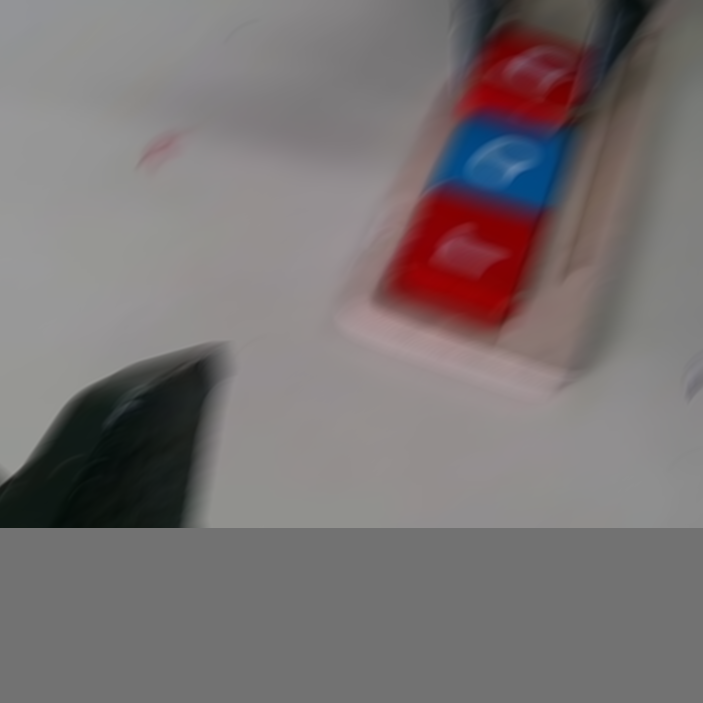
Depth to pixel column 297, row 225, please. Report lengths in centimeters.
approx. 18.7 centimeters
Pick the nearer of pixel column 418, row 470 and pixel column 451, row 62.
pixel column 418, row 470
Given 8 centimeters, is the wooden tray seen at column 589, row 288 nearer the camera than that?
no
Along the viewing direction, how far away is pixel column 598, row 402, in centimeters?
approx. 15.9 centimeters
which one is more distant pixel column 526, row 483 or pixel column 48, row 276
pixel column 48, row 276
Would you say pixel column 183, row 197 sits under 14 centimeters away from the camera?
no
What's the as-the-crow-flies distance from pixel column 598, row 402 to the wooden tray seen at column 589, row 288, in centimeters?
approx. 3.0 centimeters
